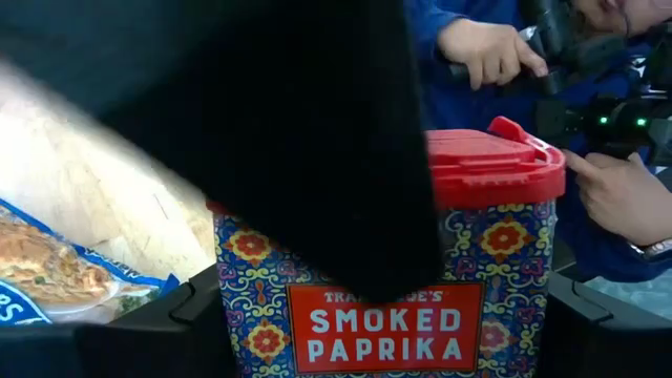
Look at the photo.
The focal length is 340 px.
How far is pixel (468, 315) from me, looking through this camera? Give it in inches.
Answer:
2.4in.
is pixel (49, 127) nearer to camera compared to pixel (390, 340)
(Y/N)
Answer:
N.
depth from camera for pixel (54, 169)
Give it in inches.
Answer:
9.9in.
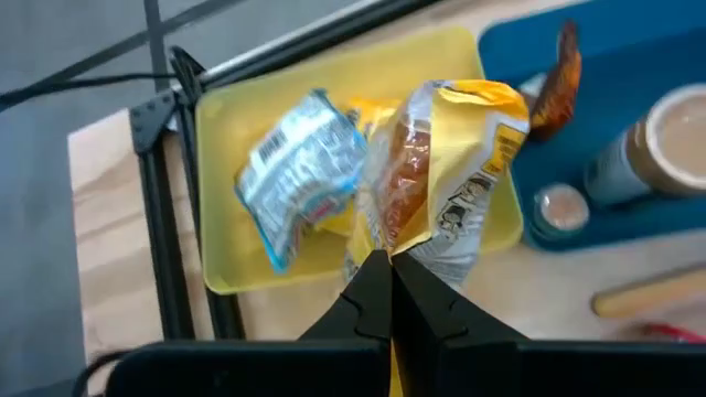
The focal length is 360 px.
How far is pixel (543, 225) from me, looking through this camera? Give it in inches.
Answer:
10.0in.
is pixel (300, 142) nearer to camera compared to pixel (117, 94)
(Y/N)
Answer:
Y.
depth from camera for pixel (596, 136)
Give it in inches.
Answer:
12.2in.
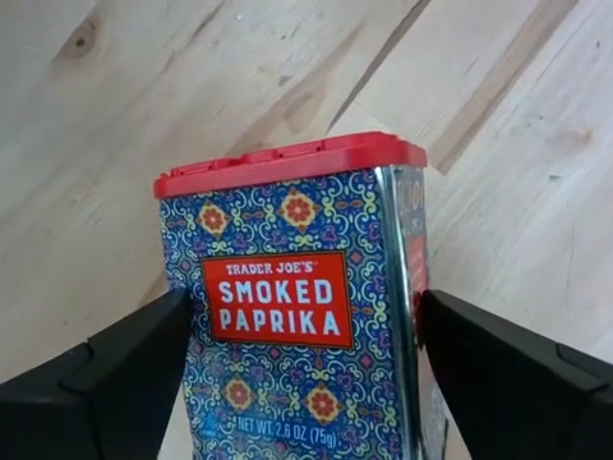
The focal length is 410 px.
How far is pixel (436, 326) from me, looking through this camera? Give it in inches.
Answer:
3.9in.
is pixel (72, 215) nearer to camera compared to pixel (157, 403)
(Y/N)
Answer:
N.
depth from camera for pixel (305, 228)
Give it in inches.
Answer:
3.4in.
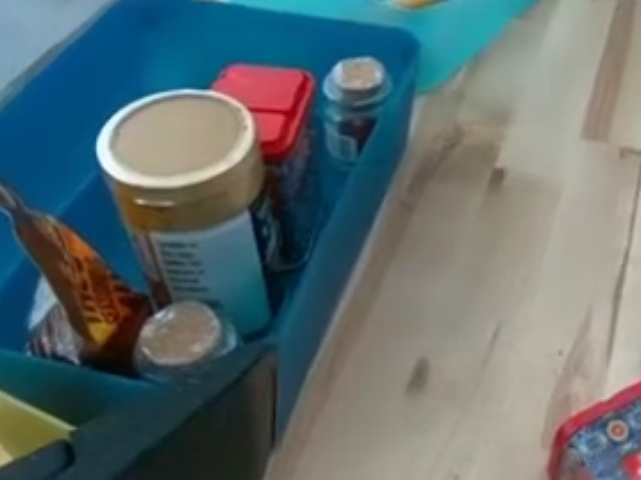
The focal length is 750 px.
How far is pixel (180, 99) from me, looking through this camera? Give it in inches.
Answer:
12.5in.
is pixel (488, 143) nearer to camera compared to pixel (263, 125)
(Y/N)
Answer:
N.
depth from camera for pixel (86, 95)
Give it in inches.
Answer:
18.0in.
